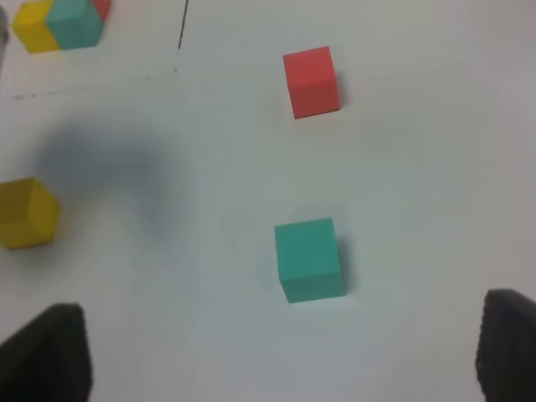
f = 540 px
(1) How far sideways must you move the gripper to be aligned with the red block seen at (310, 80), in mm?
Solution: From here, 41 mm to the right.
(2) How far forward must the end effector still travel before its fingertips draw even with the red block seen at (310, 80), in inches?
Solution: About 13.7 in along the axis.
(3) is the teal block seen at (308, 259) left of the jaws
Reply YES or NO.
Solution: NO
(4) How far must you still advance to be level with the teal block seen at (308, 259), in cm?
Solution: Close to 20.6 cm.
